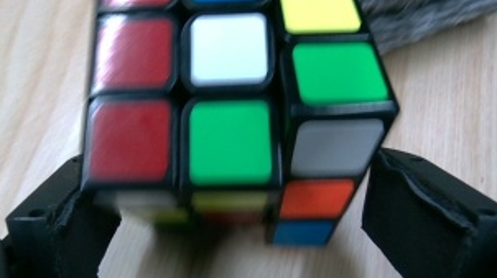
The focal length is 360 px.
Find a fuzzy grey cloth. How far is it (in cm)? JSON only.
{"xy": [412, 9], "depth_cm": 13.3}
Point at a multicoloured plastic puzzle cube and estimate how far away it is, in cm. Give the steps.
Location: (244, 109)
Edge pixels: (89, 109), (393, 116)
Span in the image = sqrt((393 - 89)**2 + (116 - 109)**2) = 304 px
Actual span ~ 6.0 cm
Distance from the camera = focal length * actual span / span in the image = 360 * 6.0 / 304 = 7.1 cm
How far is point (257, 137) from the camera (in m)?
0.07
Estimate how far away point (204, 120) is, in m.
0.07
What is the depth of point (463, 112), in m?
0.13
